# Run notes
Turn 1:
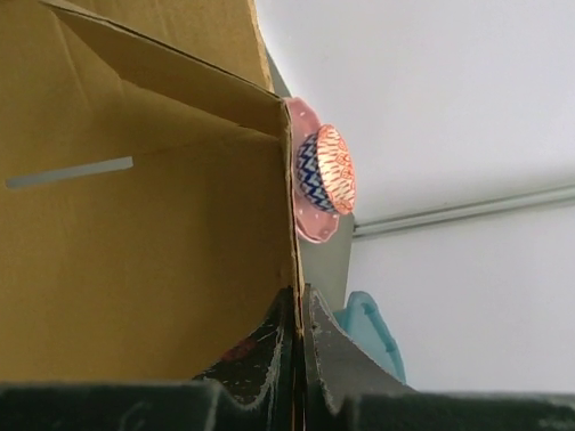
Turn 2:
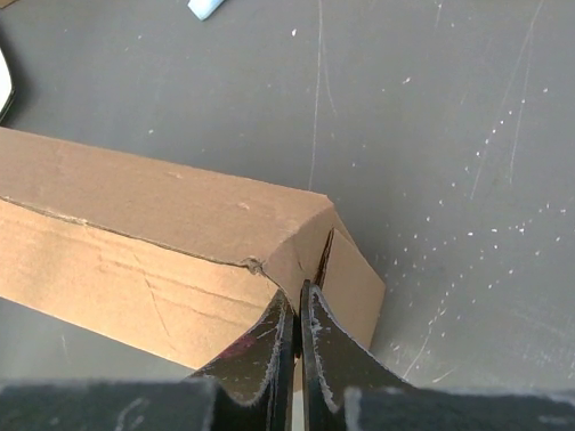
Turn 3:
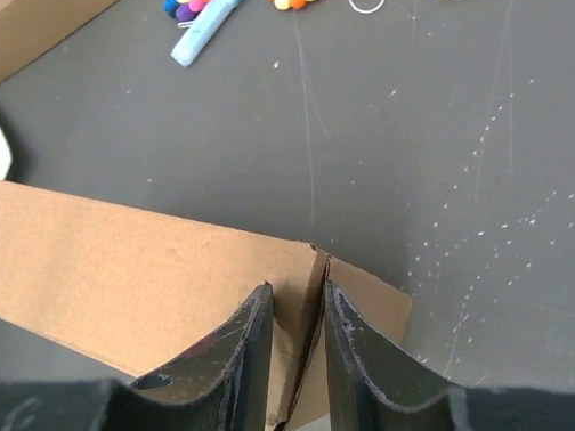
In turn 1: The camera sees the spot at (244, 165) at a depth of 17 cm.
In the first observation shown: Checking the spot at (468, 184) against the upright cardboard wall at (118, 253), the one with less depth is the upright cardboard wall at (118, 253).
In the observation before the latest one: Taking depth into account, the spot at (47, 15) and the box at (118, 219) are 47 cm apart.
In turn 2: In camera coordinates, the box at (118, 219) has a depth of 16 cm.
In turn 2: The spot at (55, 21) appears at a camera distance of 51 cm.
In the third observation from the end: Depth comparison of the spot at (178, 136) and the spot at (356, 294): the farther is the spot at (356, 294).
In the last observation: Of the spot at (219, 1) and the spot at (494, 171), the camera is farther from the spot at (219, 1).
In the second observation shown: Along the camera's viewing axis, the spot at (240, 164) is 39 cm out.
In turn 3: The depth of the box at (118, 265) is 18 cm.
